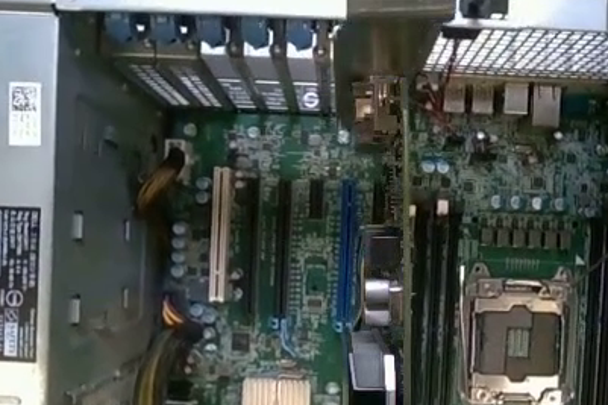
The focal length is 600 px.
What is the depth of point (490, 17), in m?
0.24
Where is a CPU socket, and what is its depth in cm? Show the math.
Position in the image: (513, 319)
Edge pixels: (513, 404), (517, 280)
Size in the image = sqrt((517 - 513)**2 + (404 - 280)**2) = 124 px
Actual size ~ 8.2 cm
Distance = focal length * actual size / size in the image = 600 * 8.2 / 124 = 39.7 cm
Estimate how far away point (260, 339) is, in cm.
39.3
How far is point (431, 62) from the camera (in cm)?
33.4
